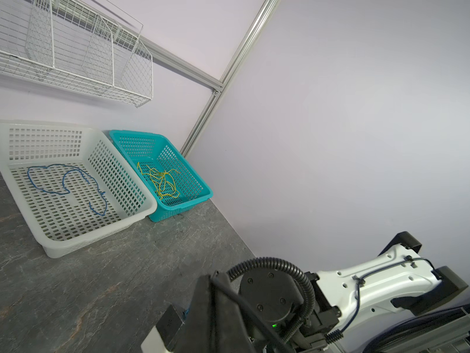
The white basket at pixel (24, 143) measures 0.285 metres across.
Going straight from the teal basket at pixel (145, 148) to the white basket at pixel (24, 143) covers 0.383 metres.
The camera's distance to the teal basket at pixel (145, 148) comes out to 0.822 metres.
